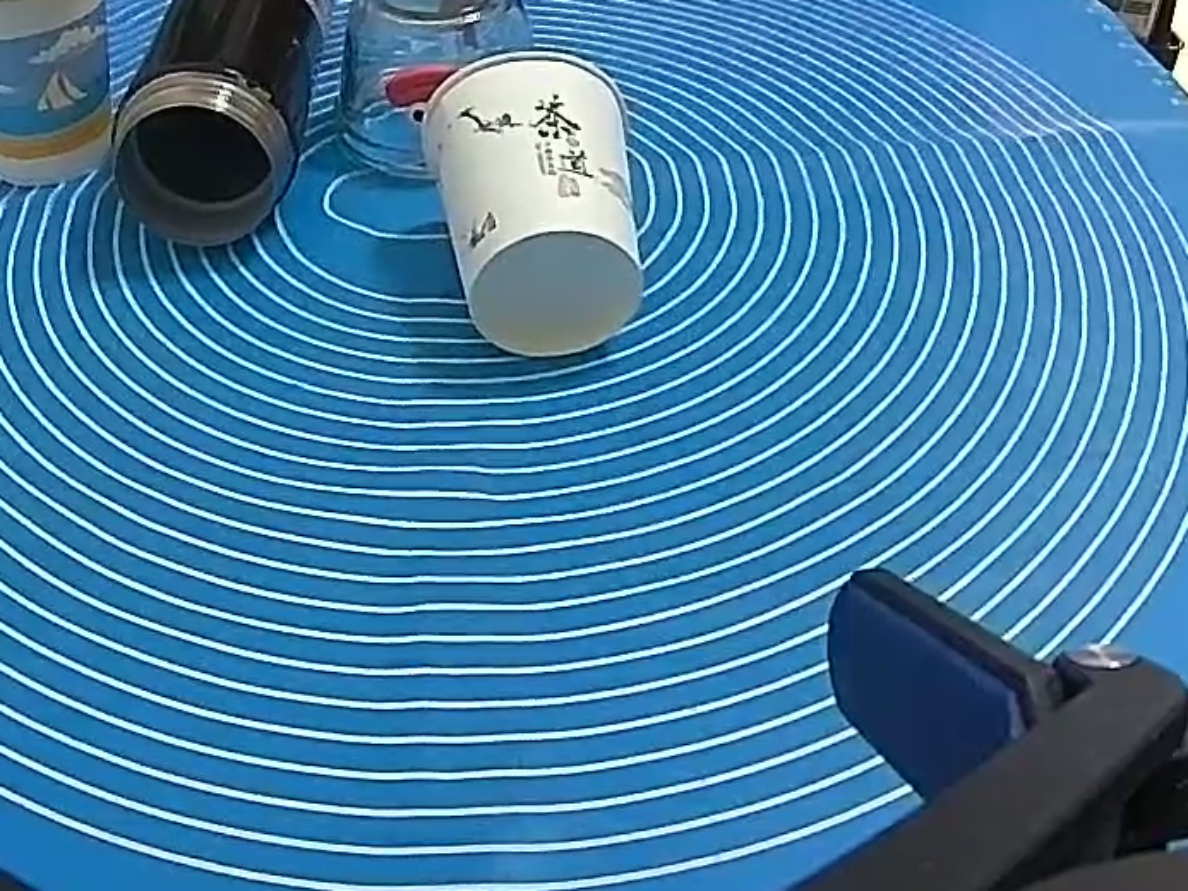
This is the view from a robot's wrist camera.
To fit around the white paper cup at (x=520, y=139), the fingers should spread 5.7 centimetres.
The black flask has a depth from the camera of 42.1 centimetres.
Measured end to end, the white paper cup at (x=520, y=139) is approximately 10.0 centimetres.
